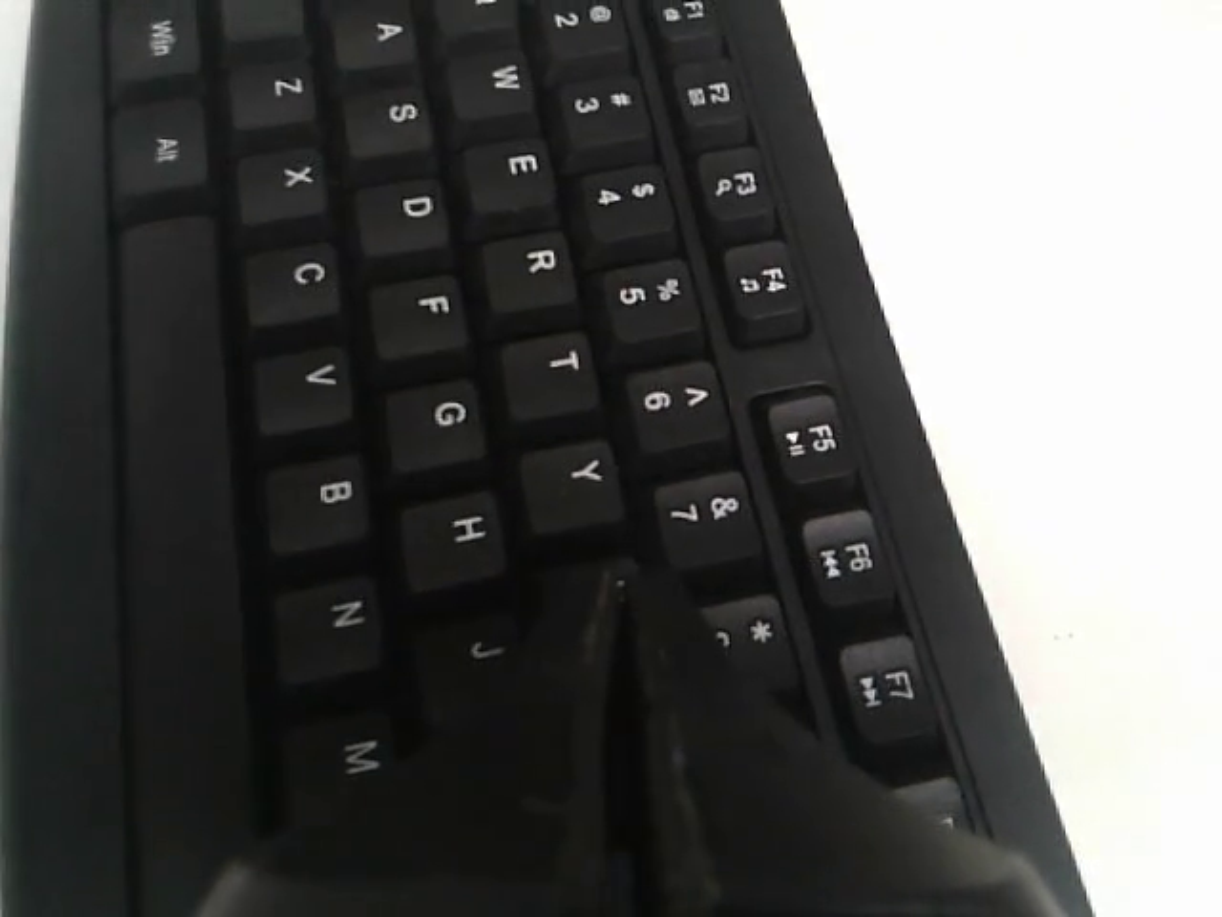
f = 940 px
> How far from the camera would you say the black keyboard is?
Roughly 15.2 centimetres.
